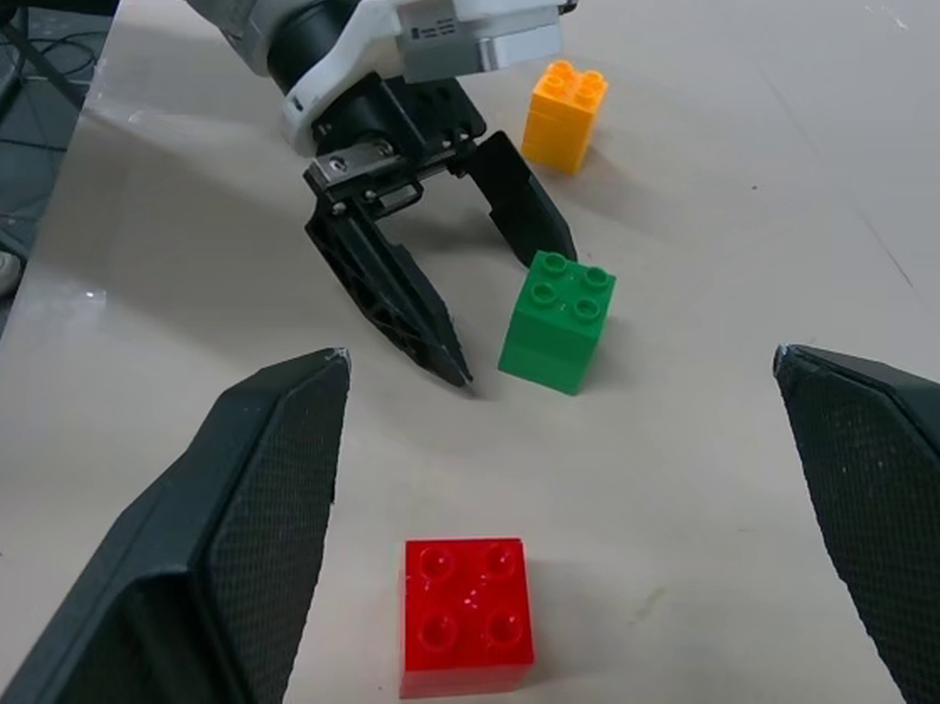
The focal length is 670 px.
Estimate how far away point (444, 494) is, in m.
0.192
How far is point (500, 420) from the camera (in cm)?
21.2
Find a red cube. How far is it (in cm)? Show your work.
Position in the image: (468, 615)
Edges: (402, 618), (532, 618)
Size in the image = 532 - 402 = 130 px
Physical size ≈ 2.7 cm
Distance from the camera = focal length * physical size / size in the image = 670 * 2.7 / 130 = 13.9 cm
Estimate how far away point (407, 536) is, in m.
0.180
